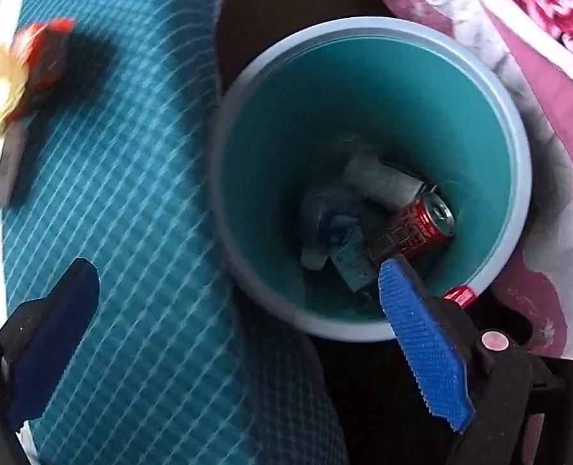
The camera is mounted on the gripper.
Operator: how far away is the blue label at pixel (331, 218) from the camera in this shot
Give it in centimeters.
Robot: Close to 41.1 centimeters.
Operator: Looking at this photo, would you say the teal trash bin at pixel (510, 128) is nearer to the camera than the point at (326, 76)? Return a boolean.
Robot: True
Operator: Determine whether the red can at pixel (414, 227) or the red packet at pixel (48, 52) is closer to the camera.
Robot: The red packet is nearer the lens.
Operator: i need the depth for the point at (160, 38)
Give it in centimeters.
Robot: About 24.2 centimeters.
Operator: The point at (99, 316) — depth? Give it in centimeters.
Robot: Approximately 21.9 centimeters.
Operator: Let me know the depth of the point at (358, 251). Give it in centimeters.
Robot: 43.5 centimeters.
